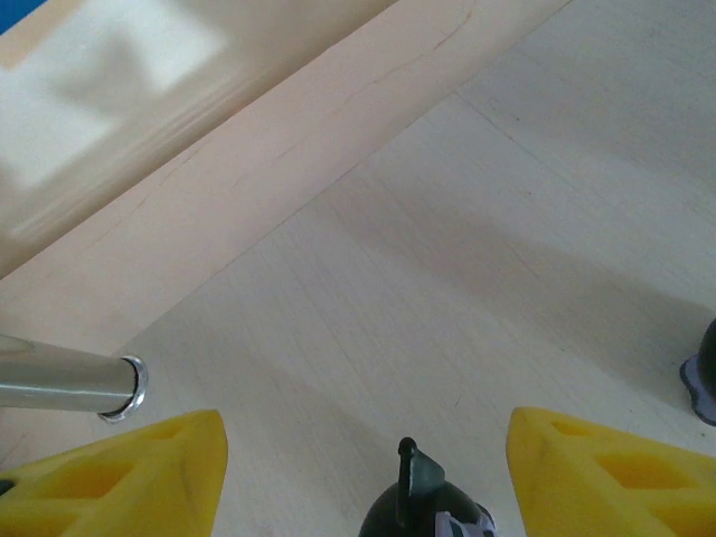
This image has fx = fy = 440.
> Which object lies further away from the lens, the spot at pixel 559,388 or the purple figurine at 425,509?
The spot at pixel 559,388.
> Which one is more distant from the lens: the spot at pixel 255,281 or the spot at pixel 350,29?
The spot at pixel 350,29, by depth.
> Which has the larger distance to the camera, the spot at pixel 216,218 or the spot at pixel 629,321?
Looks like the spot at pixel 216,218.
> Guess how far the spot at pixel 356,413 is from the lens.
I'd estimate 167 mm.
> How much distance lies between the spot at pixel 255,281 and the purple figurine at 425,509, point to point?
I'd say 132 mm.
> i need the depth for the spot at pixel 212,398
191 mm, roughly.
